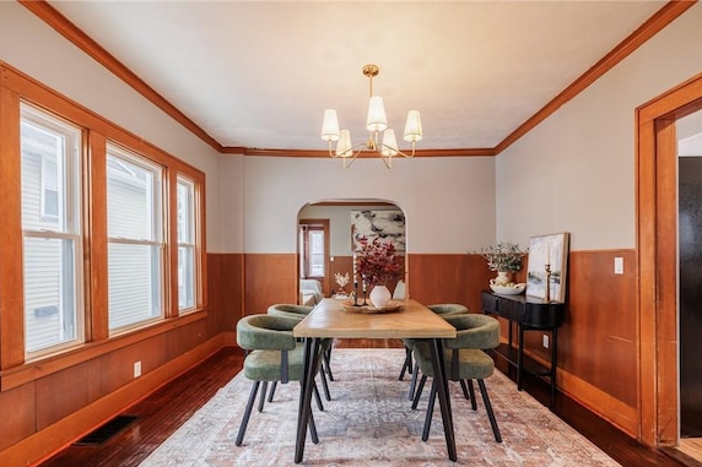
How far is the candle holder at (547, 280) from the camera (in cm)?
336.1
